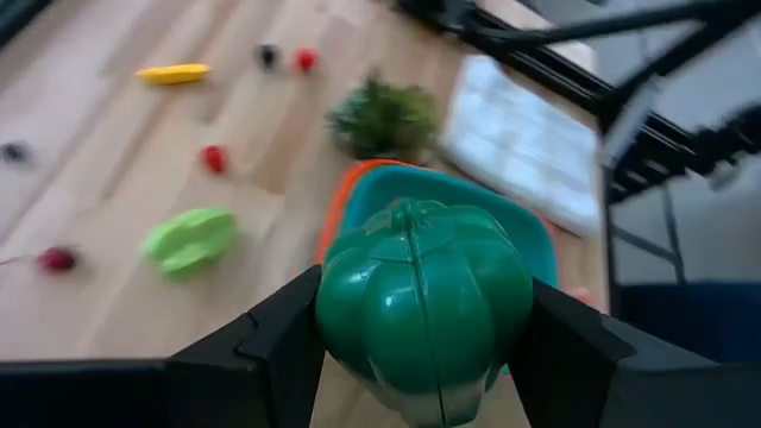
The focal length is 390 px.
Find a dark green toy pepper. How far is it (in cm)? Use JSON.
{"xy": [423, 295], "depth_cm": 7.3}
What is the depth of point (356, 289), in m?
0.08
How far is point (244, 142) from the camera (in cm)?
40.6
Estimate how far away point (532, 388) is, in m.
0.08
